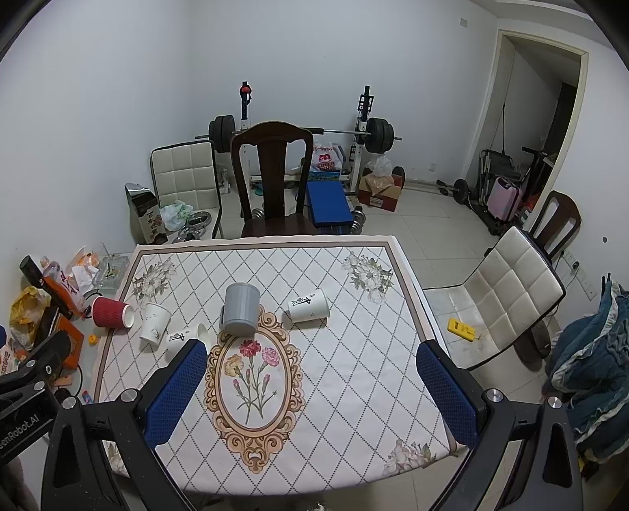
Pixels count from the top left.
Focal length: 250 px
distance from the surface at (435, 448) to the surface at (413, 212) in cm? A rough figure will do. It comes to 230 centimetres.
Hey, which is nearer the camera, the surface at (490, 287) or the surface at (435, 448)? Should be the surface at (435, 448).
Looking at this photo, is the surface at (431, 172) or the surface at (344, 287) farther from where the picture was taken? The more distant is the surface at (431, 172).
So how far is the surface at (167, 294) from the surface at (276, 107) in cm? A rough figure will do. Around 193 centimetres.
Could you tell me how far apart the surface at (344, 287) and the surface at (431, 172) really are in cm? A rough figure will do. Straight line: 261 centimetres.
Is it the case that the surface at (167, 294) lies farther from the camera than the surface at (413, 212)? no
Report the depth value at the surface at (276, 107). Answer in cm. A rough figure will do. Close to 192 centimetres.
